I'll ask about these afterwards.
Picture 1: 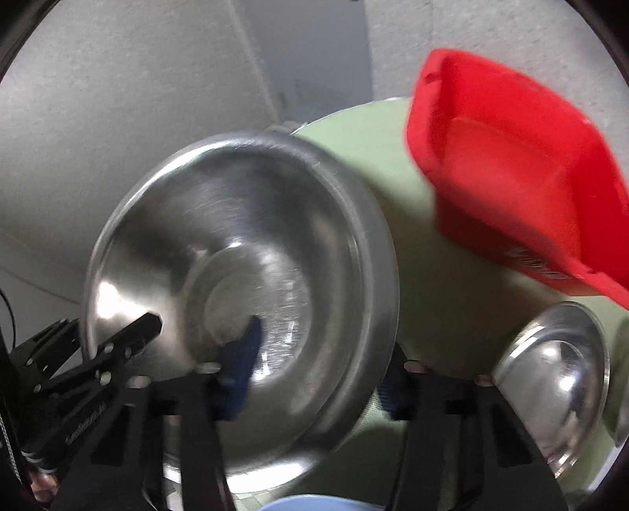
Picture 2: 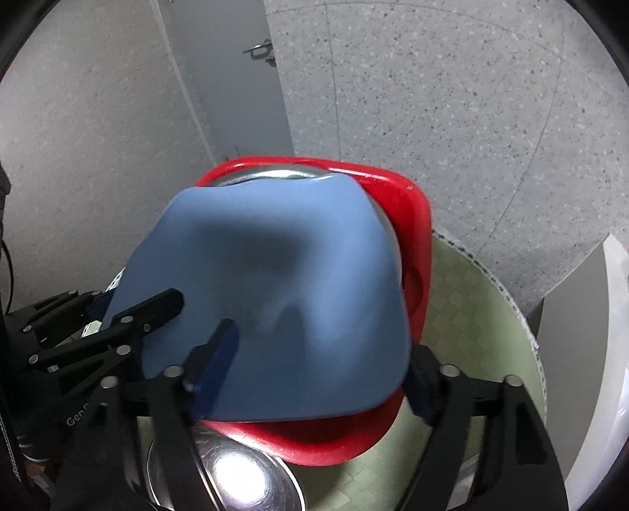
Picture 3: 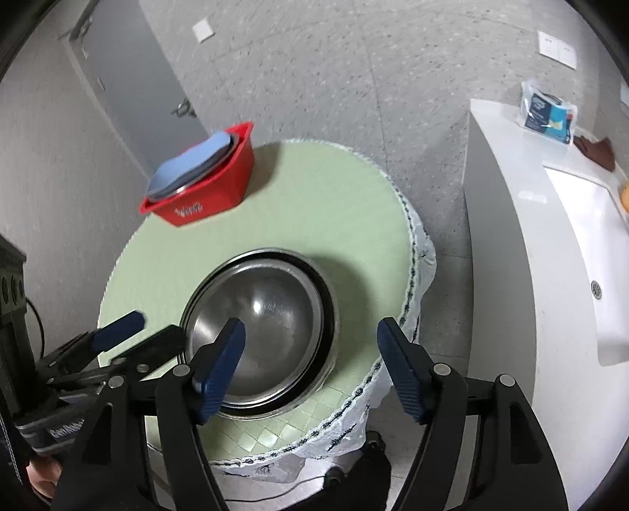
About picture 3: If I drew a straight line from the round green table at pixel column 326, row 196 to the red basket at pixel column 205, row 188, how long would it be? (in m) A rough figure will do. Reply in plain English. Approximately 0.18 m.
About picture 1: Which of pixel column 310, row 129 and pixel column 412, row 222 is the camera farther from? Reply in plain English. The farther one is pixel column 310, row 129.
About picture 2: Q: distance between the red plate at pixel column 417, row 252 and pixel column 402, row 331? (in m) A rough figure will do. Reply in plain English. Looks like 0.07 m.
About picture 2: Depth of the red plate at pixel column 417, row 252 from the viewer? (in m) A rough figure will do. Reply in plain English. 0.15 m.
